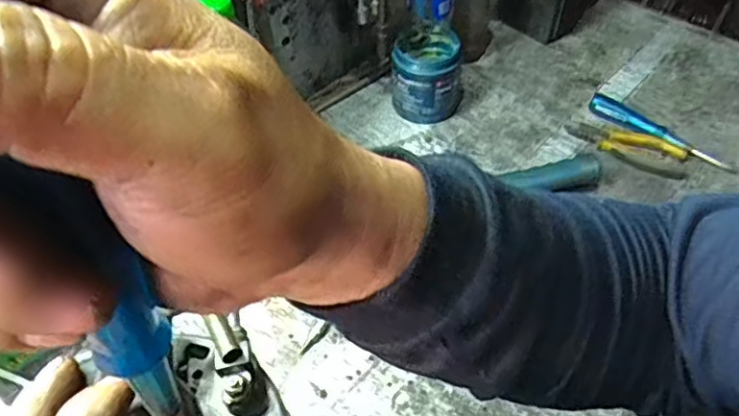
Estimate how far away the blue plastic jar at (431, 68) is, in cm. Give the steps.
Opposite edges: (425, 25), (425, 124)
Actual size across the line of sight ≈ 13.5 cm
Size in the image = 124 − 25 = 99 px
Focal length ≈ 600 px
Depth = focal length × actual size / size in the image = 600 × 13.5 / 99 = 81.8 cm
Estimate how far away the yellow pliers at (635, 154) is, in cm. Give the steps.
Opposite edges: (564, 126), (685, 165)
Actual size across the line of sight ≈ 16.4 cm
Size in the image = √((685 − 564)² + (165 − 126)²) = 127 px
Depth = focal length × actual size / size in the image = 600 × 16.4 / 127 = 77.5 cm
